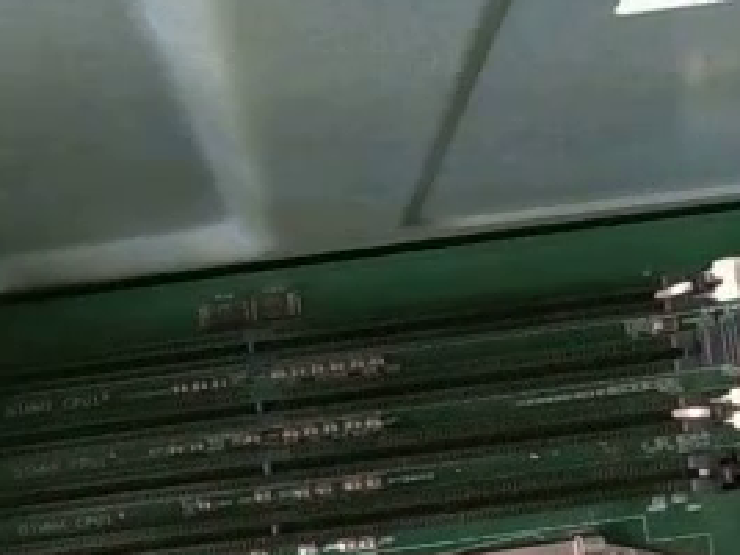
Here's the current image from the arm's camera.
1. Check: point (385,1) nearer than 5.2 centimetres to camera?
No
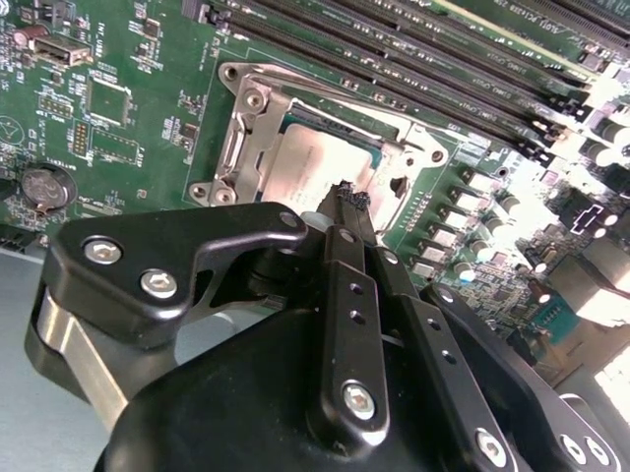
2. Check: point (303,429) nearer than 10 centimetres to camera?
Yes
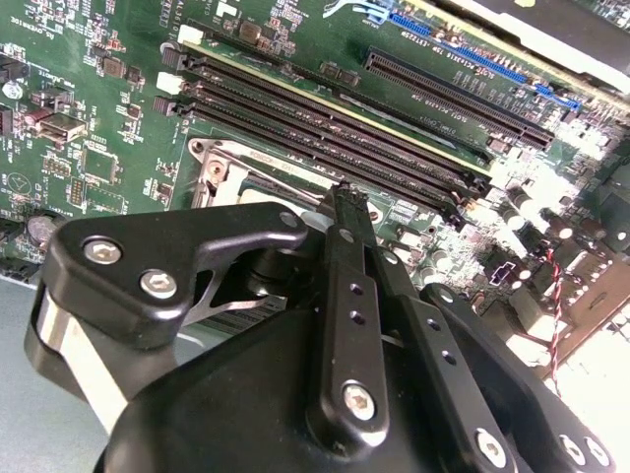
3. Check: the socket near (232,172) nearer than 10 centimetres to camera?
No
